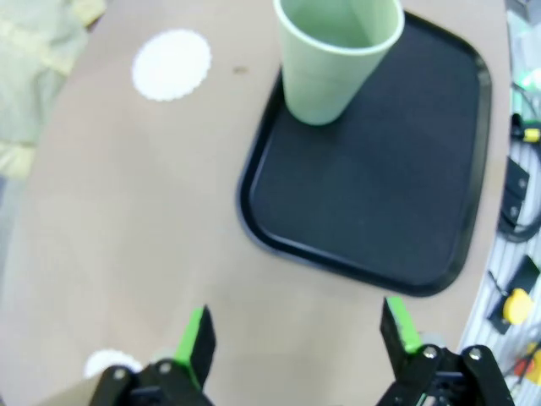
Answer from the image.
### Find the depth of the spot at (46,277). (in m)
about 0.308 m

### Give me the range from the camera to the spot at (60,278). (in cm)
about 30.7 cm

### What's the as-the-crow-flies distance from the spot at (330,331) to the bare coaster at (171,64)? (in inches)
about 13.8 in

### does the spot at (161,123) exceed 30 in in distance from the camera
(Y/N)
N

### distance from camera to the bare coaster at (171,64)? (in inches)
about 12.8 in

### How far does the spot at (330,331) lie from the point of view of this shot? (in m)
about 0.303 m

